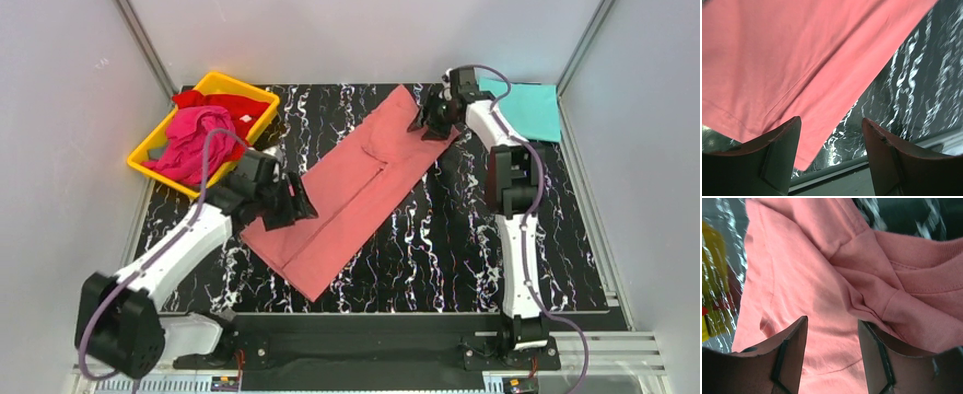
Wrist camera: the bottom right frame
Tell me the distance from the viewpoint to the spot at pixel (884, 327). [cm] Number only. 11
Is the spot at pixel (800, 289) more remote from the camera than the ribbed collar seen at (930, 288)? Yep.
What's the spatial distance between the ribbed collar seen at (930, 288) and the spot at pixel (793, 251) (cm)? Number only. 11
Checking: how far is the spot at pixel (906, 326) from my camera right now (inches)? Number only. 4
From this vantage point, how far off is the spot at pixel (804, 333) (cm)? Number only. 13
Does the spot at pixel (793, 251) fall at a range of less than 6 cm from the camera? Nope.
